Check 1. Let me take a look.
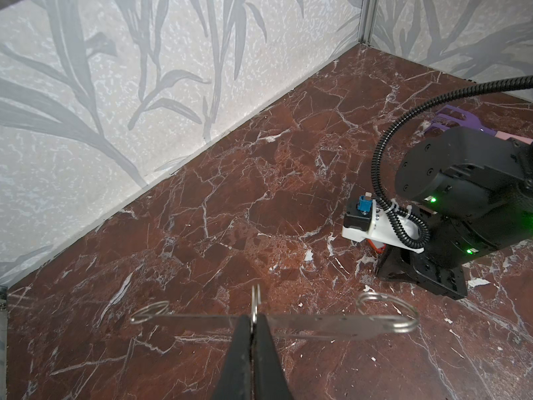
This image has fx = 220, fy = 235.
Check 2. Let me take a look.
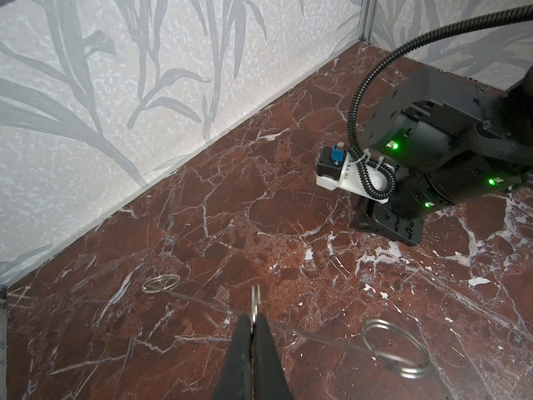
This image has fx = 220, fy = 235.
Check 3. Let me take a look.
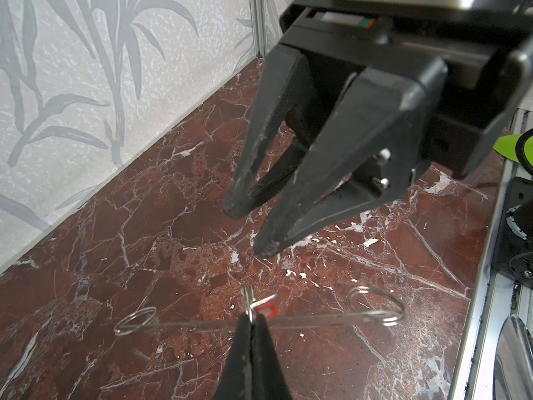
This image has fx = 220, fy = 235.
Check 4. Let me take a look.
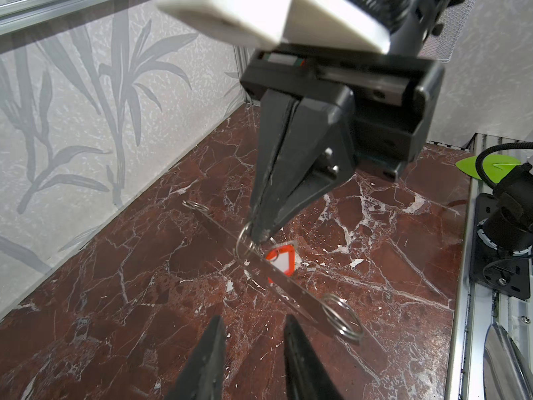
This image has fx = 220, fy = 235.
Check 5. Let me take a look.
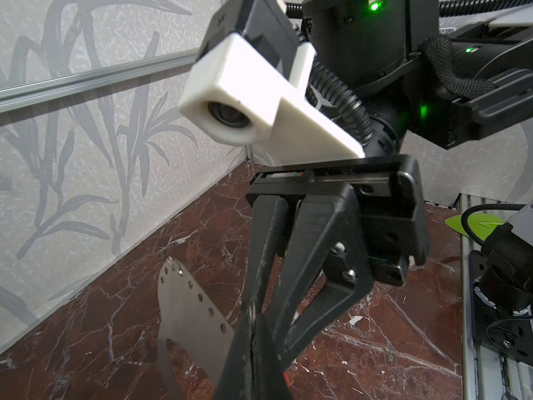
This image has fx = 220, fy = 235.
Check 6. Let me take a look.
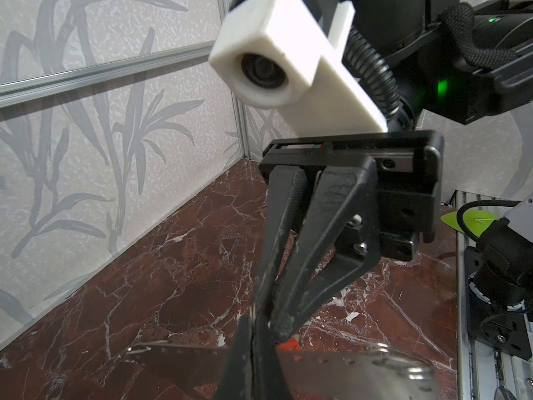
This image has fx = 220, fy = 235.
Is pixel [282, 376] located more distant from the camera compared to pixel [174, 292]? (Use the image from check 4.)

no

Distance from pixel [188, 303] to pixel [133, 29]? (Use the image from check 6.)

Roughly 61.1 cm in a straight line.

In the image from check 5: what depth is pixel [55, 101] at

It's about 42.9 cm away.

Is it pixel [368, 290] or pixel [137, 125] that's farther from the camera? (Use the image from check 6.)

Looks like pixel [137, 125].

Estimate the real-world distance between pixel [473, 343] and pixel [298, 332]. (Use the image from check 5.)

Estimated: 44.4 cm.

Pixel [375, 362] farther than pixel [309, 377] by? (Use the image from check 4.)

Approximately 27.6 cm.

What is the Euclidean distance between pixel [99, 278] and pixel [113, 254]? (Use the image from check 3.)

~4.6 cm

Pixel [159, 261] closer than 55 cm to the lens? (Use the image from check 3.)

yes

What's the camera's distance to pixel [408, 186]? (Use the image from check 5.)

10.3 cm or so.

